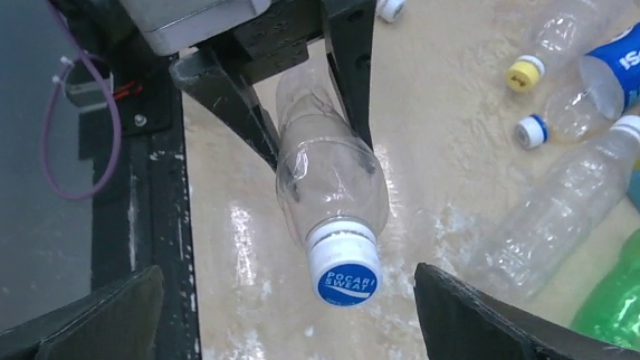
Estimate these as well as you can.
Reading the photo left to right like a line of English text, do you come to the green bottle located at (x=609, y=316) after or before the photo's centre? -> after
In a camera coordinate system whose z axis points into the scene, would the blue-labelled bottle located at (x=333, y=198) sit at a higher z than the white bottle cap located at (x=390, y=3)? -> no
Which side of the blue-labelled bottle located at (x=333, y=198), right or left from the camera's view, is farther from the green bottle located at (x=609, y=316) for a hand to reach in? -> left
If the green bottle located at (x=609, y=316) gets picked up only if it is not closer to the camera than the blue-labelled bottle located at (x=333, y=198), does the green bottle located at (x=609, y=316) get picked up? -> yes
